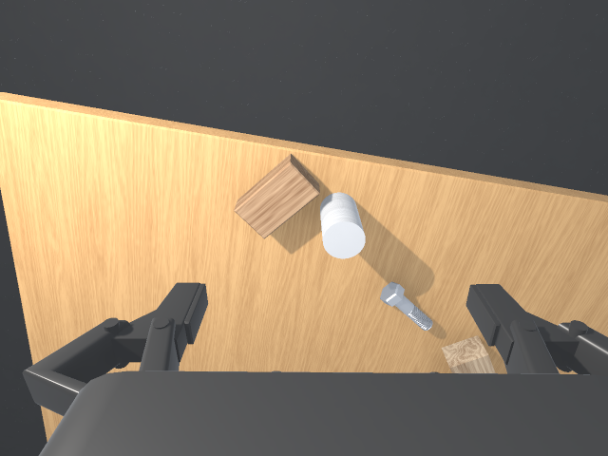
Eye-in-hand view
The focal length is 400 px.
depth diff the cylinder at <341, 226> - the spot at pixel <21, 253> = -0.09 meters
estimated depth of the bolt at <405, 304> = 0.46 meters
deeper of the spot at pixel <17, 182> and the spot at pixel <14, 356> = The spot at pixel <14, 356>
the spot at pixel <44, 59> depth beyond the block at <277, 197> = 0.64 meters
